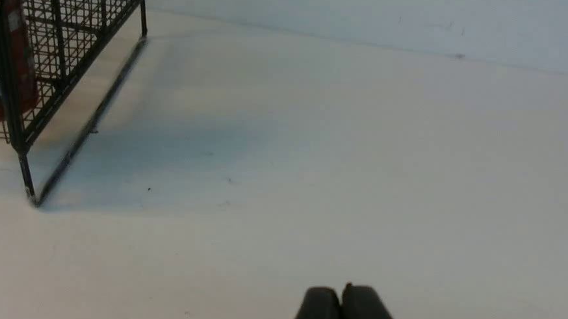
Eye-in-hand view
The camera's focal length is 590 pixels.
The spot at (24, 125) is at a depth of 32.2 cm.
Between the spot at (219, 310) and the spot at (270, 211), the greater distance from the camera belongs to the spot at (270, 211).
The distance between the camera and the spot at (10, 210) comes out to 34.5 cm.
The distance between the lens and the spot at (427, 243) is 35.3 cm.
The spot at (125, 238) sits 33.5 cm from the camera.
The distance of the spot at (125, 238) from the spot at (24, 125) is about 7.9 cm.
